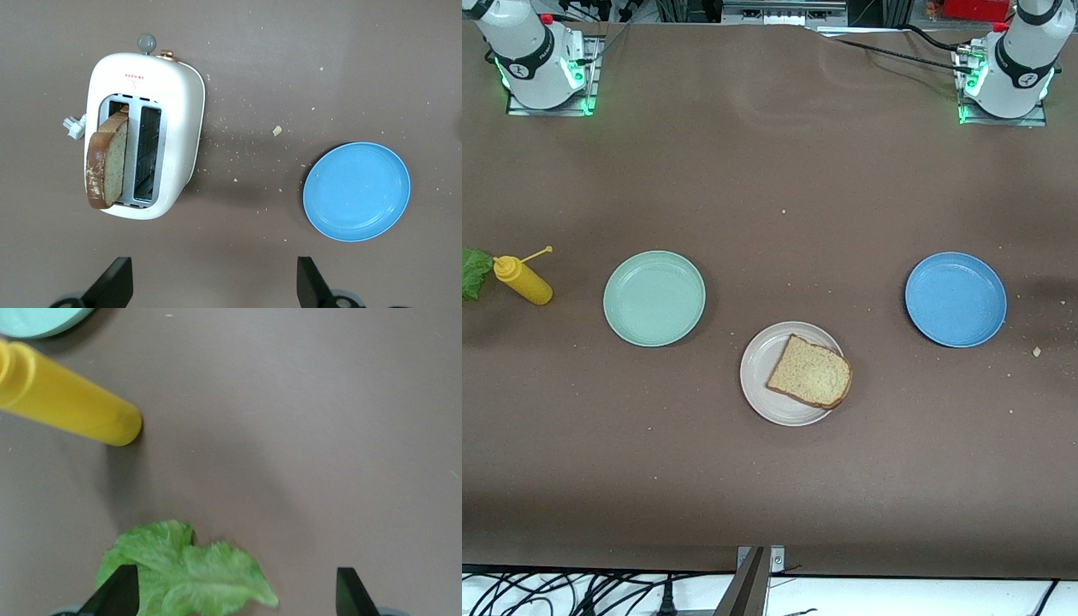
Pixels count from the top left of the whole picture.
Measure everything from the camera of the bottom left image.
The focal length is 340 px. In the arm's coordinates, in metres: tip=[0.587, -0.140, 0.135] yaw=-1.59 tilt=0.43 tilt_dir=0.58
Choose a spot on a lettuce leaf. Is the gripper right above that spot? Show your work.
Lettuce leaf: at (186, 585)
Where the gripper would land: (289, 555)
Error right in the picture ≈ -0.088 m
Error up in the picture ≈ -0.024 m
Picture right, in the arm's axes = (cos(yaw), sin(yaw)) = (cos(-1.59), sin(-1.59)) = (-0.019, -1.000)
Picture up, in the arm's axes = (-sin(yaw), cos(yaw)) = (1.000, -0.019)
Move = error right × picture right + error up × picture up = -0.088 × (-0.019, -1.000) + (-0.024) × (1.000, -0.019) = (-0.022, 0.088) m
Target = tip + move = (0.587, -0.140) + (-0.022, 0.088) = (0.565, -0.052) m
Length of the move = √((-0.022)² + 0.088²) = 0.091 m
Lined up (within 0.02 m)? 0.091 ≥ 0.02, so no
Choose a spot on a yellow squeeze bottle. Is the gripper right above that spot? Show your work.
Yellow squeeze bottle: at (61, 399)
Where the gripper would land: (289, 555)
Error right in the picture ≈ -0.153 m
Error up in the picture ≈ 0.120 m
Picture right, in the arm's axes = (cos(yaw), sin(yaw)) = (cos(-1.59), sin(-1.59)) = (-0.019, -1.000)
Picture up, in the arm's axes = (-sin(yaw), cos(yaw)) = (1.000, -0.019)
Move = error right × picture right + error up × picture up = -0.153 × (-0.019, -1.000) + 0.120 × (1.000, -0.019) = (0.123, 0.151) m
Target = tip + move = (0.587, -0.140) + (0.123, 0.151) = (0.710, 0.011) m
Length of the move = √(0.123² + 0.151²) = 0.195 m
Lined up (within 0.02 m)? 0.195 ≥ 0.02, so no
